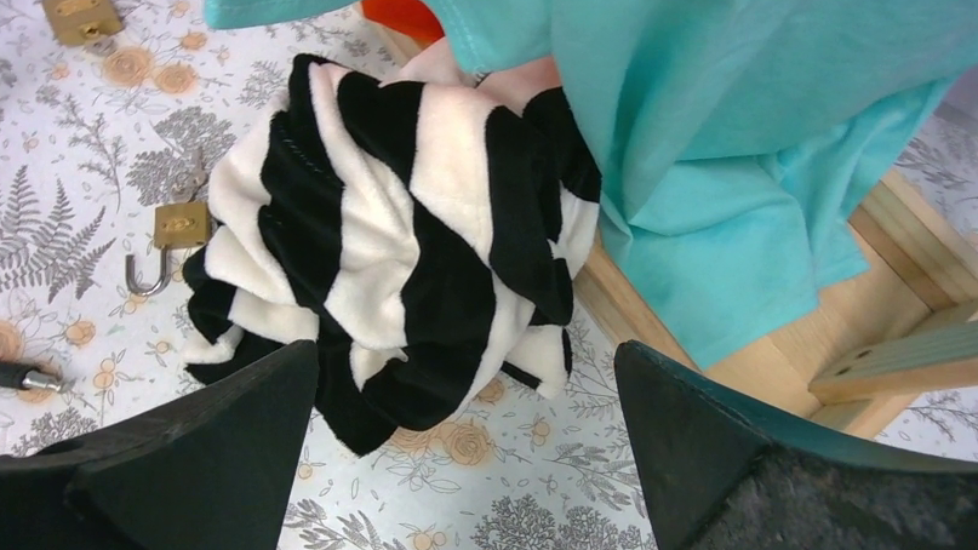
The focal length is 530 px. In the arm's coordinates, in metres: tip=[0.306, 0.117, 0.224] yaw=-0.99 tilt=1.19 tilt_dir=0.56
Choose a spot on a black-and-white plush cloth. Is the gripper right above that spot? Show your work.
Black-and-white plush cloth: at (405, 196)
Spot straight below the gripper: (453, 410)
Error right in the picture ≈ -0.031 m
Error up in the picture ≈ 0.119 m
Picture right, in the arm's axes = (cos(yaw), sin(yaw)) = (cos(-0.99), sin(-0.99)) = (0.549, -0.836)
Picture up, in the arm's axes = (-sin(yaw), cos(yaw)) = (0.836, 0.549)
Move = error right · picture right + error up · picture up = -0.031 · (0.549, -0.836) + 0.119 · (0.836, 0.549) = (0.082, 0.091) m
Target = tip + move = (0.306, 0.117) + (0.082, 0.091) = (0.388, 0.208) m
Length of the move = √(0.082² + 0.091²) = 0.122 m
Lined up (within 0.02 m)? 0.122 ≥ 0.02, so no
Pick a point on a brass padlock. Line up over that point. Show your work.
Brass padlock: at (179, 218)
Spot straight below the gripper: (453, 410)
Error right in the picture ≈ -0.198 m
Error up in the picture ≈ 0.136 m
Picture right, in the arm's axes = (cos(yaw), sin(yaw)) = (cos(-0.99), sin(-0.99)) = (0.549, -0.836)
Picture up, in the arm's axes = (-sin(yaw), cos(yaw)) = (0.836, 0.549)
Move = error right · picture right + error up · picture up = -0.198 · (0.549, -0.836) + 0.136 · (0.836, 0.549) = (0.005, 0.240) m
Target = tip + move = (0.306, 0.117) + (0.005, 0.240) = (0.311, 0.357) m
Length of the move = √(0.005² + 0.240²) = 0.240 m
Lined up already (within 0.02 m)? 0.240 ≥ 0.02, so no
